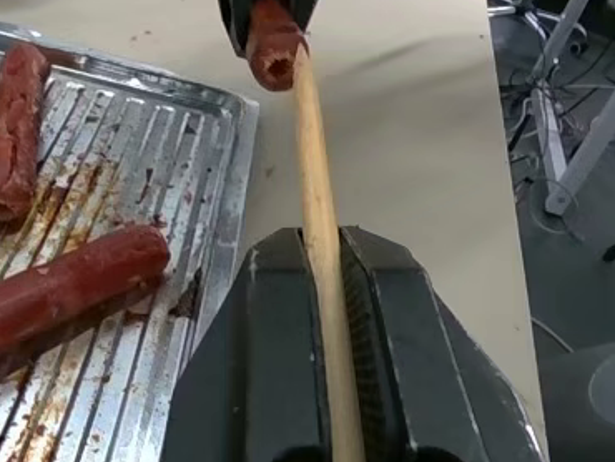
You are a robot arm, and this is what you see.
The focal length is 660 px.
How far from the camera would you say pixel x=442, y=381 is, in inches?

2.6 in

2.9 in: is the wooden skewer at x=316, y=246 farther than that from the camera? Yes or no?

yes

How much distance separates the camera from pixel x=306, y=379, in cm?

6.5 cm

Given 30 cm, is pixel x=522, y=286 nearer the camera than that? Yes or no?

yes

